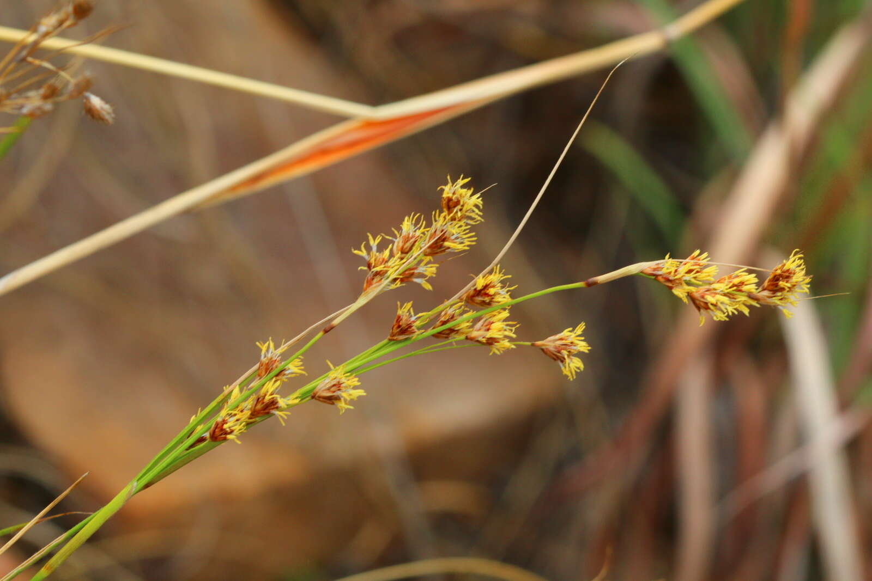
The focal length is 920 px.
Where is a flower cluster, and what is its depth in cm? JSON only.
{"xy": [730, 285], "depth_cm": 11.0}
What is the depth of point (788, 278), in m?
0.111
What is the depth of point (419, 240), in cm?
11.5
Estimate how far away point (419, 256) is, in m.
0.111
